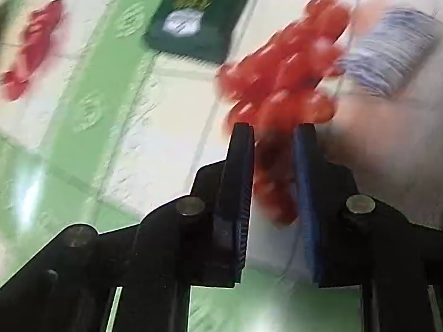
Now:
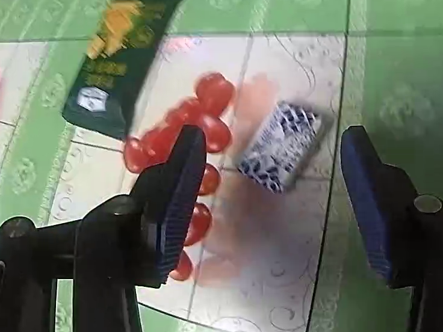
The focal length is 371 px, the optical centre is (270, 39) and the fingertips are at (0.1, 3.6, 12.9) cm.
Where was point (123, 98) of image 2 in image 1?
[220, 20]
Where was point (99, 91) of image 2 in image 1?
[192, 12]
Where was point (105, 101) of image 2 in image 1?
[199, 22]
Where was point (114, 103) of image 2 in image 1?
[209, 24]
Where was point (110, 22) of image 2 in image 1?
out of view
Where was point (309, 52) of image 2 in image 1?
out of view
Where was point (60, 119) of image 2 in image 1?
[139, 48]
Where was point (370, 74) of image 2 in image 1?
out of view
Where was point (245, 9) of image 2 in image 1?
out of view
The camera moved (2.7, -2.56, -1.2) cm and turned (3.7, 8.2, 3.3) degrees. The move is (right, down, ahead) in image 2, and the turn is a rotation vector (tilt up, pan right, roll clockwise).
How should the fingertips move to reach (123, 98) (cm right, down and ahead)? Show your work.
Match in image 1: (220, 20)
Lens distortion: too large to triangulate
Depth ≈ 17.3 cm
Right of the camera ≈ -7.3 cm
Down from the camera ≈ 3.0 cm
From the fingertips = (right, down, depth) − fingertips = (-7.3, 3.0, 17.3) − (0.1, 3.6, 12.9) = (-7.4, -0.6, 4.4) cm
Would the fingertips close on that exact spot? no
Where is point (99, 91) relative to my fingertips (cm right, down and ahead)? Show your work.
Match in image 1: (192, 12)
Lens distortion: too large to triangulate
Depth ≈ 17.8 cm
Right of the camera ≈ -8.9 cm
Down from the camera ≈ 2.7 cm
From the fingertips = (right, down, depth) − fingertips = (-8.9, 2.7, 17.8) − (0.1, 3.6, 12.9) = (-9.0, -0.9, 4.9) cm
Would the fingertips close on that exact spot? no
